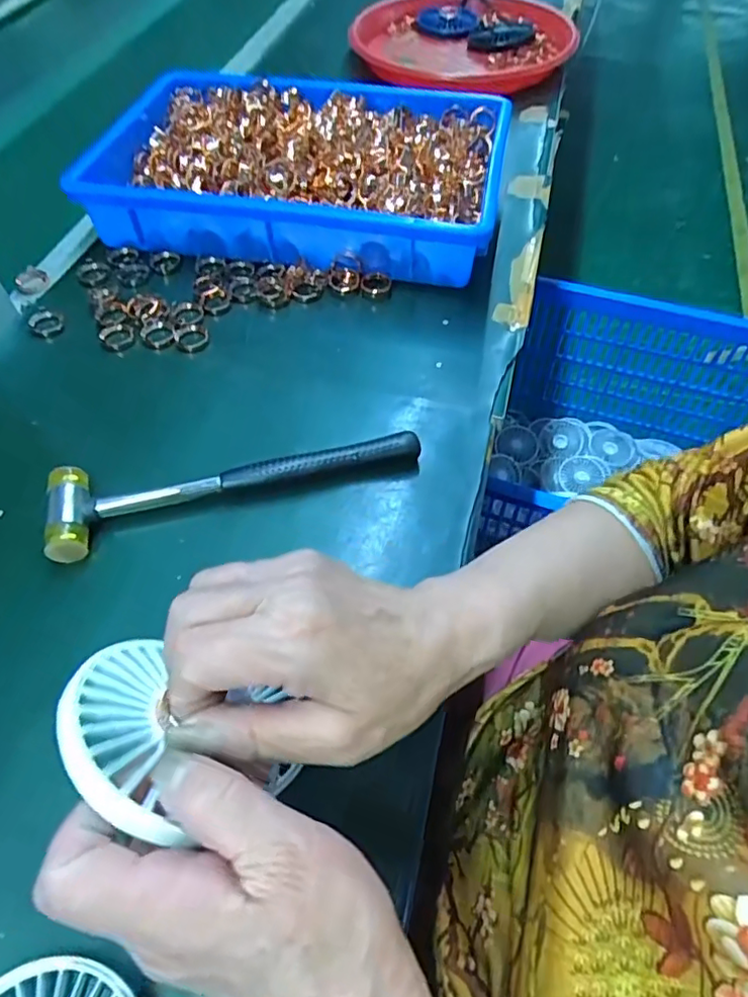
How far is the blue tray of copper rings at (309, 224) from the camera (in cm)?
55.4
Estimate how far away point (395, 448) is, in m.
0.38
